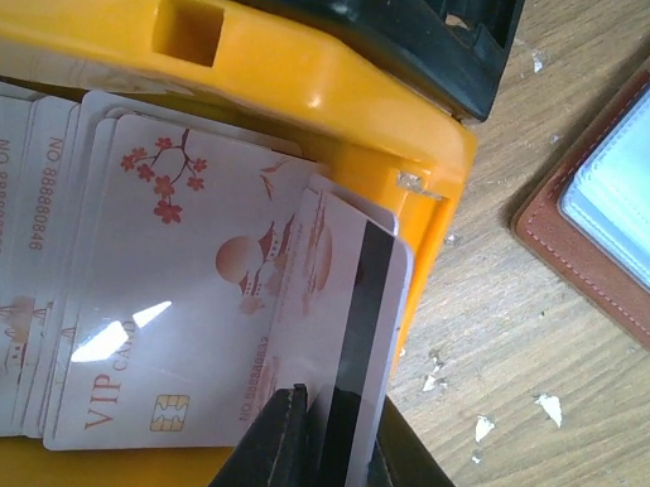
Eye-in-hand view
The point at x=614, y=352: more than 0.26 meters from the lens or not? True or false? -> false
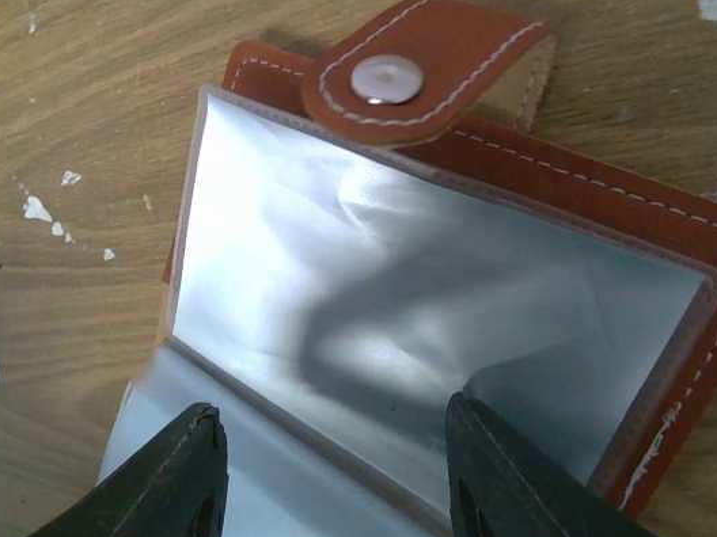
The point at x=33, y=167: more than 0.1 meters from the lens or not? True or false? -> true
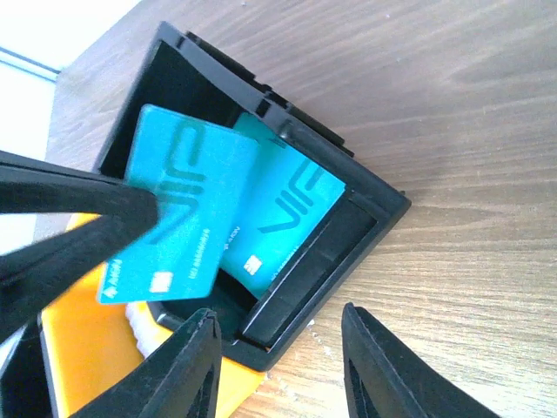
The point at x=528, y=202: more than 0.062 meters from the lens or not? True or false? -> true
